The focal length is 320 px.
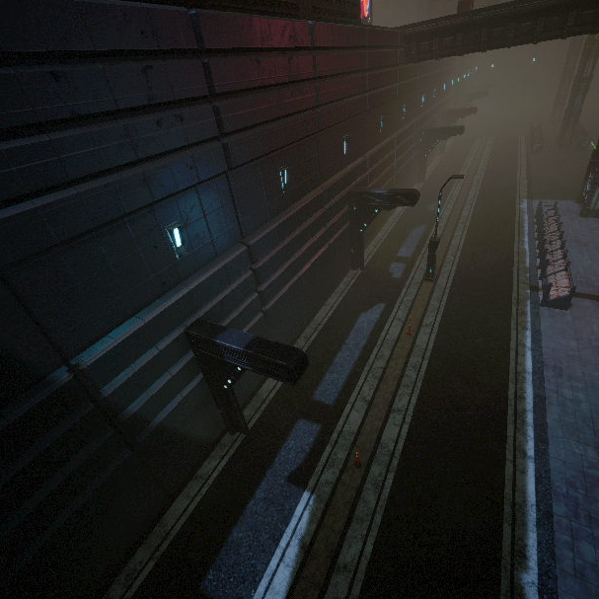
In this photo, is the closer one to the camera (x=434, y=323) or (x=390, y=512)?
(x=390, y=512)

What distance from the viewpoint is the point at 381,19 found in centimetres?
4837

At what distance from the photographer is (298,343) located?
49.0ft

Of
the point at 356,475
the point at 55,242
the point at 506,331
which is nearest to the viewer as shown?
the point at 55,242

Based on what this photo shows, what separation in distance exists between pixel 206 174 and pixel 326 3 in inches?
413

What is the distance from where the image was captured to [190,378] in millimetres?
9396

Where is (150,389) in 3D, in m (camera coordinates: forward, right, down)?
(8.34, -3.94, 2.38)

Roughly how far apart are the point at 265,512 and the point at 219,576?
1.78 metres

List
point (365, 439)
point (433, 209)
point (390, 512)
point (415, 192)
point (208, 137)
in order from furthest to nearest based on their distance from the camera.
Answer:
point (433, 209) → point (415, 192) → point (365, 439) → point (390, 512) → point (208, 137)

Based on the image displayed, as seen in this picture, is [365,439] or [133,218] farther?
[365,439]

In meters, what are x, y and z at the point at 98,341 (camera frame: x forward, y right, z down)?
(7.17, -4.59, 0.97)

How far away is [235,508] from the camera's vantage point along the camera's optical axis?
9.48 metres

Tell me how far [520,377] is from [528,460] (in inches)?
131

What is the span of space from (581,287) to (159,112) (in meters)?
19.3

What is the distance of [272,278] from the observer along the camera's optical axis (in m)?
12.3

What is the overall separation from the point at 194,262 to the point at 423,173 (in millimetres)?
29419

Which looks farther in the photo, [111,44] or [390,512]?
[390,512]

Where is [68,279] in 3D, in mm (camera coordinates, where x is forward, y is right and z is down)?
(6226, -4593, -389)

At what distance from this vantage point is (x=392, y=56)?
19148mm

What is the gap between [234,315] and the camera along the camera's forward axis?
420 inches

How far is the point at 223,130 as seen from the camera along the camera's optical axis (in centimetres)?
872

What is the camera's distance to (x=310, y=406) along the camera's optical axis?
39.5 feet

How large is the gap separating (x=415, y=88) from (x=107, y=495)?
31171 mm
